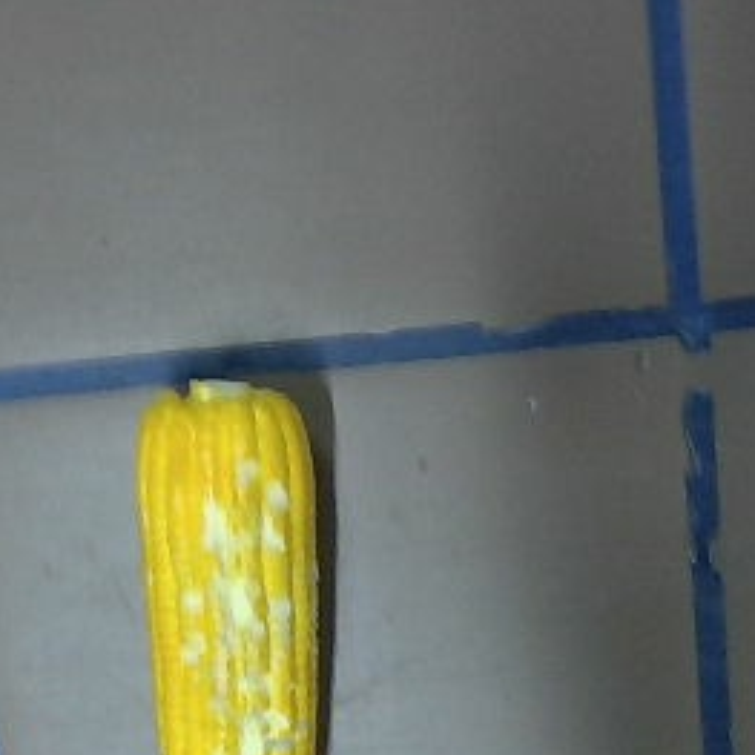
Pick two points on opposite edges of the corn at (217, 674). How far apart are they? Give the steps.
Real size ≈ 4.6 cm
Edge pixels: (156, 676), (317, 671)
Apparent size = √((317 - 156)² + (676 - 671)²) = 161 px
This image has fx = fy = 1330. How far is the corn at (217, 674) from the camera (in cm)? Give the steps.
Distance from the camera = focal length × real size / apparent size = 1330 × 4.6 / 161 = 38.0 cm
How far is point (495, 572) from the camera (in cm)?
42.0
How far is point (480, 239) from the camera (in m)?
0.40
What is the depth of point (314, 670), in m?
0.40
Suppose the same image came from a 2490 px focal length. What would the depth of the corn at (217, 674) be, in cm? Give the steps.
Distance from the camera = focal length × real size / apparent size = 2490 × 4.6 / 161 = 71.1 cm
